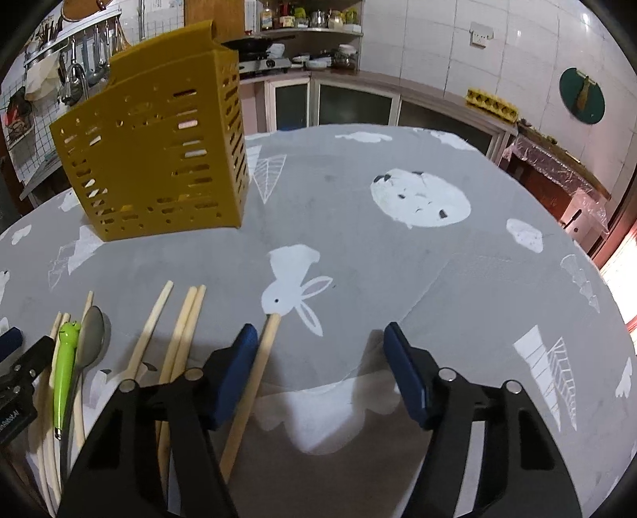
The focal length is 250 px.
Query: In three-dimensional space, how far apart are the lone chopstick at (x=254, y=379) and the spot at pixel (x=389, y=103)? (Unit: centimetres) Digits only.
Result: 123.4
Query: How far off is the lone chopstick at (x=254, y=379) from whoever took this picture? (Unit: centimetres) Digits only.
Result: 10.8
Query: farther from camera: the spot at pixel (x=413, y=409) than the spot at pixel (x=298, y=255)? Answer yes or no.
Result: no
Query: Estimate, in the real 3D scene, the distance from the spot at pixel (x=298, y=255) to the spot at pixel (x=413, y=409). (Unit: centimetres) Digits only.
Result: 11.9
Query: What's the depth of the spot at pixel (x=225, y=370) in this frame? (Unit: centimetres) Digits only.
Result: 7.7
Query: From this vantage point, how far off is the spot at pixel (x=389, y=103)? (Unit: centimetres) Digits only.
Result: 96.1
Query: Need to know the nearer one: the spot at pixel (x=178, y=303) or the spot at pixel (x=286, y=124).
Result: spot at pixel (x=178, y=303)
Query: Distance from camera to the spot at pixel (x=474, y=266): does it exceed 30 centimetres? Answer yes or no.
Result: no
